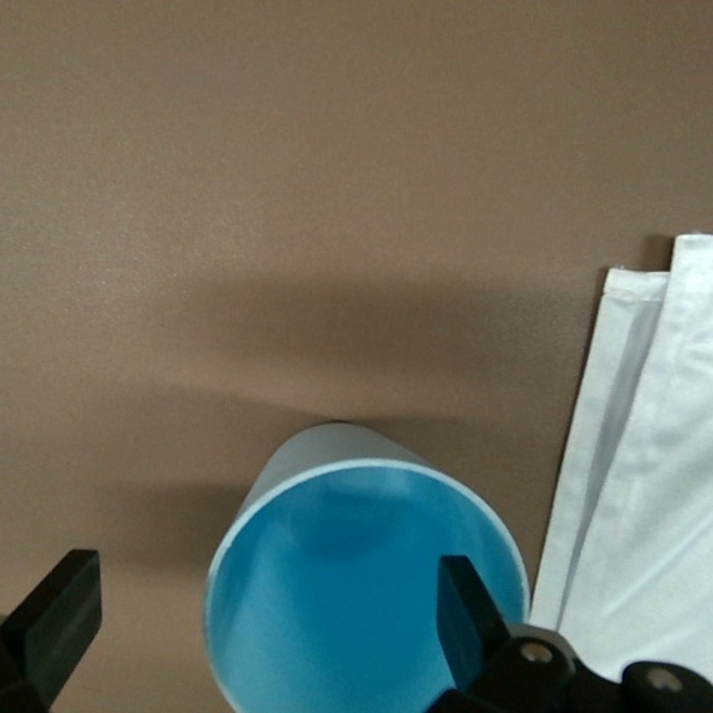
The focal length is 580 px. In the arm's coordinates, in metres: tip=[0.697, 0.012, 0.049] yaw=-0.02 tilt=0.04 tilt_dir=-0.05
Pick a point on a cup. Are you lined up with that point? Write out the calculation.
Cup: pixel (364, 587)
Going straight down, the gripper lands at: (272, 521)
Error right in the image: about 0.031 m
Error up in the image: about -0.019 m
Image right, in the arm's axes = (cos(yaw), sin(yaw)) = (cos(-0.02), sin(-0.02)) = (1.000, -0.020)
Image up, in the arm's axes = (-sin(yaw), cos(yaw)) = (0.020, 1.000)
Move = error right * image right + error up * image up = 0.031 * (1.000, -0.020) + (-0.019) * (0.020, 1.000) = (0.031, -0.020) m
New position = tip + move = (0.697, 0.012) + (0.031, -0.020) = (0.728, -0.008) m
Length of the move = sqrt(0.031^2 + (-0.020)^2) = 0.037 m
Lined up (within 0.02 m)? 0.037 >= 0.02, so no
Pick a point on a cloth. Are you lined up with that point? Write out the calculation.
Cloth: pixel (682, 490)
Going straight down, the gripper lands at: (272, 521)
Error right in the image: about 0.155 m
Error up in the image: about 0.007 m
Image right, in the arm's axes = (cos(yaw), sin(yaw)) = (cos(-0.02), sin(-0.02)) = (1.000, -0.020)
Image up, in the arm's axes = (-sin(yaw), cos(yaw)) = (0.020, 1.000)
Move = error right * image right + error up * image up = 0.155 * (1.000, -0.020) + 0.007 * (0.020, 1.000) = (0.155, 0.004) m
New position = tip + move = (0.697, 0.012) + (0.155, 0.004) = (0.852, 0.016) m
Length of the move = sqrt(0.155^2 + 0.004^2) = 0.155 m
Lined up (within 0.02 m)? 0.155 >= 0.02, so no
